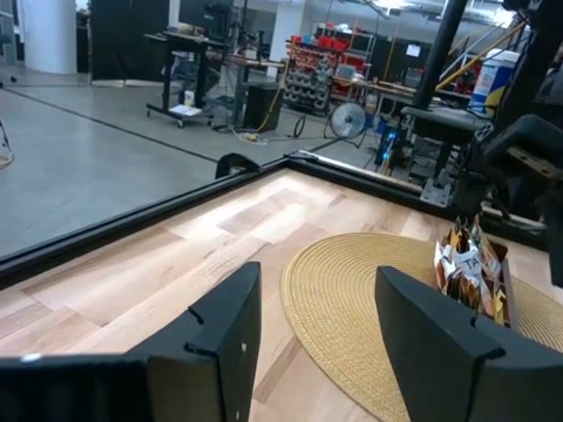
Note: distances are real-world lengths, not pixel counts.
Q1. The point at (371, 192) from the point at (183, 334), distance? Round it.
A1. About 24 inches

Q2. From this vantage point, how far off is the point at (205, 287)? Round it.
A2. About 14 inches

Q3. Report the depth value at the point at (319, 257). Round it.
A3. About 16 inches

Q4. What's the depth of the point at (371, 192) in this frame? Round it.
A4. About 25 inches

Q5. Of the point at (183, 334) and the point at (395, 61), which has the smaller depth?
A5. The point at (183, 334)

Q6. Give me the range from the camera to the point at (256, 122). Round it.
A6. About 142 inches

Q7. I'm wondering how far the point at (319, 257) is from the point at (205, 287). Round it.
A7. About 5 inches

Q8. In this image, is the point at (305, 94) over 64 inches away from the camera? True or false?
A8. True

